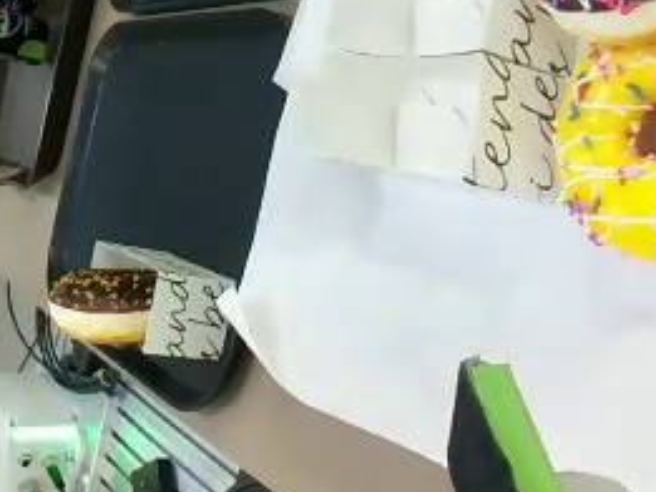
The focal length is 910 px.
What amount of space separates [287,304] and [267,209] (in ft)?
0.169

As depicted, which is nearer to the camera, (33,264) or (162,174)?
(162,174)

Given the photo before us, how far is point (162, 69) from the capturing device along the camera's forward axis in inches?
27.33

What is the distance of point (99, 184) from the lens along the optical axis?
2.483ft

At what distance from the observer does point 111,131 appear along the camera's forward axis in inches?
29.64

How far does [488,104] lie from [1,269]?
0.747 meters

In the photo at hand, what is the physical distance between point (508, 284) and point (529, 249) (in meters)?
0.017

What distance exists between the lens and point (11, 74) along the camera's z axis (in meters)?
1.020

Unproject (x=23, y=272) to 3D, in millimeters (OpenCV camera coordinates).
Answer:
(-308, 31, 895)

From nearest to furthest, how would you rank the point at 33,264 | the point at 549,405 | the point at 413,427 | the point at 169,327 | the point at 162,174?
1. the point at 549,405
2. the point at 413,427
3. the point at 169,327
4. the point at 162,174
5. the point at 33,264

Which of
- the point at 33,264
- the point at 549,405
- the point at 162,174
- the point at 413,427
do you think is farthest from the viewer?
the point at 33,264

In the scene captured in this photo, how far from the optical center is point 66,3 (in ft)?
2.933

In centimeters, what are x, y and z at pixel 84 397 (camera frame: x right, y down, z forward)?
(-28.1, 18.3, 103.7)

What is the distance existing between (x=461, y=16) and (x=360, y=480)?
23.5 cm

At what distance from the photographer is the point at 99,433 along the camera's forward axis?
101.5 cm

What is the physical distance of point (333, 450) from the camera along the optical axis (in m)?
0.478

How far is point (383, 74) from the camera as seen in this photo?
0.410 meters

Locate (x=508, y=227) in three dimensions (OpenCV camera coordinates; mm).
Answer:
(78, -7, 388)

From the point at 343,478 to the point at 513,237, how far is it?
0.165 metres

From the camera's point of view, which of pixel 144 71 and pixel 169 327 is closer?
pixel 169 327

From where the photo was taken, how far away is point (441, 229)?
16.40 inches

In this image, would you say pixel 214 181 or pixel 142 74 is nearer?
pixel 214 181

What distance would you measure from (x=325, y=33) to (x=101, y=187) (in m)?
0.361
